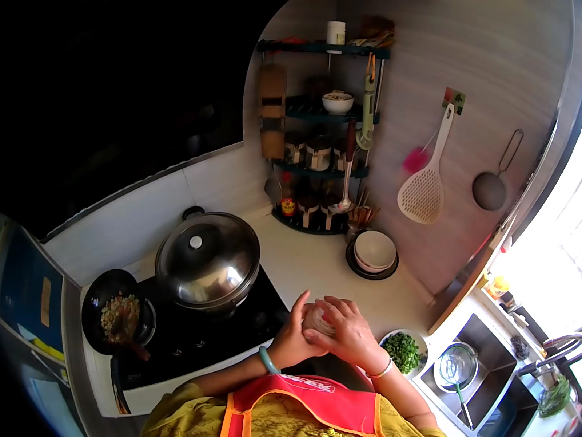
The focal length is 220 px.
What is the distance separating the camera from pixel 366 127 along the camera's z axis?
55.4cm

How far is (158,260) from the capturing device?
629 millimetres

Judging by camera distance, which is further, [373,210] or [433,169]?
[373,210]

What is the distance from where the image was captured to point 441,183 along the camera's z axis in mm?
493

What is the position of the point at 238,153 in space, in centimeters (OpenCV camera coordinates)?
(-18.3, -21.9, 72.4)

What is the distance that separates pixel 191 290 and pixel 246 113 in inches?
21.81

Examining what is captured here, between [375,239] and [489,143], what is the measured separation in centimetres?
49.9

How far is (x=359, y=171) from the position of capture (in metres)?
0.75

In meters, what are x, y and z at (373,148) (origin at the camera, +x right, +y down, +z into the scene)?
(0.275, -0.236, 0.692)

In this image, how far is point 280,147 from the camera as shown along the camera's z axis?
2.159 ft

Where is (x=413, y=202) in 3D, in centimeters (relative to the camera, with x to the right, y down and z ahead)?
(36.5, -4.6, 59.6)

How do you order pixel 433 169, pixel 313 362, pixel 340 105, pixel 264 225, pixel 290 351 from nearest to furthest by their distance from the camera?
pixel 290 351
pixel 433 169
pixel 340 105
pixel 264 225
pixel 313 362

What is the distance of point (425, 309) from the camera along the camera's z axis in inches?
27.13

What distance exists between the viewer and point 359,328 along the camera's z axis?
32.1 centimetres

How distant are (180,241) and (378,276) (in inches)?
27.14

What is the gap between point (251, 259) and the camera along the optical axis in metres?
0.64

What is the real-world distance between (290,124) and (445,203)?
1.857 feet

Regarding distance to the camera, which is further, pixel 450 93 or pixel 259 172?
pixel 259 172

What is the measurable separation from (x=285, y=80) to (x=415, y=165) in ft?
1.40

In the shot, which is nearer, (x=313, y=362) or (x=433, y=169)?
(x=433, y=169)

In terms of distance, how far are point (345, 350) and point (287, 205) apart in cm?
71.3

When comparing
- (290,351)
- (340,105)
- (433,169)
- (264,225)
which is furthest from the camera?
(264,225)

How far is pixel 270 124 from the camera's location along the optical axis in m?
0.61
